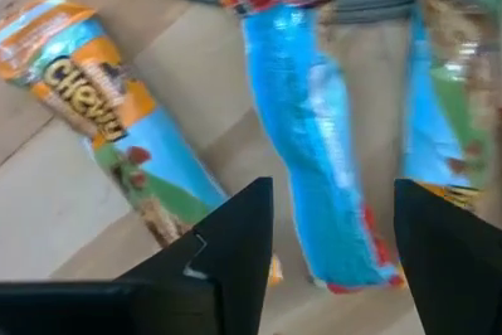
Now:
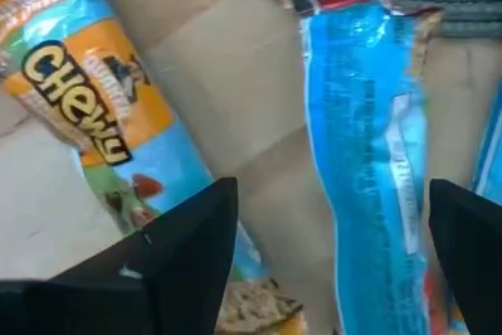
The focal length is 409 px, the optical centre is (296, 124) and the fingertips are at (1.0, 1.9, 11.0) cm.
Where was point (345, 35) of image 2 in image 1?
[270, 27]
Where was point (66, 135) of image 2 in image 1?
[78, 125]
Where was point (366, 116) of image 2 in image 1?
[292, 83]
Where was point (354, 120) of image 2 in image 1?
[284, 87]
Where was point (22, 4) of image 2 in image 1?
[39, 33]
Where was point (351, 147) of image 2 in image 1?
[286, 109]
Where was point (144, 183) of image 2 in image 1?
[136, 152]
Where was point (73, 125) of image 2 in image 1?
[82, 115]
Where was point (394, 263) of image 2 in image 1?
[334, 198]
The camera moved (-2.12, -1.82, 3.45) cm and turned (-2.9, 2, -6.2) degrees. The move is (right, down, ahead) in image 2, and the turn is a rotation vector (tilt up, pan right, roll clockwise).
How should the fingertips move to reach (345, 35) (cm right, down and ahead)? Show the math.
Match in image 1: (270, 27)
Lens distortion: small
Corrected for the turn = (270, 27) rotated by (2.9, -2, 6.2) degrees = (267, 2)
Shift in x = 267 − 345 = -78 px
Pixels from centre = 267 − 296 = -29 px
Depth = (focal length × move right − pixels from centre × move ahead) / shift = (409 × (-2.12) − (-29) × 3.45) / (-78) = (-867.08 − (-100.05)) / (-78) = -767.03 / (-78) = 9.8 cm
Right of the camera = (x − centre x) × depth / focal length = (345 − 296) × 9.8 / 409 = 1.2 cm
Down from the camera = (y − centre y) × depth / focal length = (35 − 124) × 9.8 / 409 = -2.1 cm
From the fingertips = (right, down, depth) − fingertips = (1.2, -2.1, 9.8) − (1.0, 1.9, 11.0) = (0.2, -4.0, -1.2) cm
Between the fingers? no
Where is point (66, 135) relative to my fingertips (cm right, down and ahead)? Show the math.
Match in image 1: (78, 125)
Lens distortion: small
Corrected for the turn = (78, 125) rotated by (2.9, -2, 6.2) degrees = (61, 79)
Shift in y = 79 − 135 = -56 px
Pixels from centre = 79 − 124 = -45 px
Depth = (focal length × move down − pixels from centre × move ahead) / shift = (409 × (-1.82) − (-45) × 3.45) / (-56) = (-744.38 − (-155.25)) / (-56) = -589.13 / (-56) = 10.5 cm
Right of the camera = (x − centre x) × depth / focal length = (66 − 296) × 10.5 / 409 = -5.9 cm
Down from the camera = (y − centre y) × depth / focal length = (135 − 124) × 10.5 / 409 = 0.3 cm
From the fingertips = (right, down, depth) − fingertips = (-5.9, 0.3, 10.5) − (1.0, 1.9, 11.0) = (-6.9, -1.6, -0.5) cm
Between the fingers? no
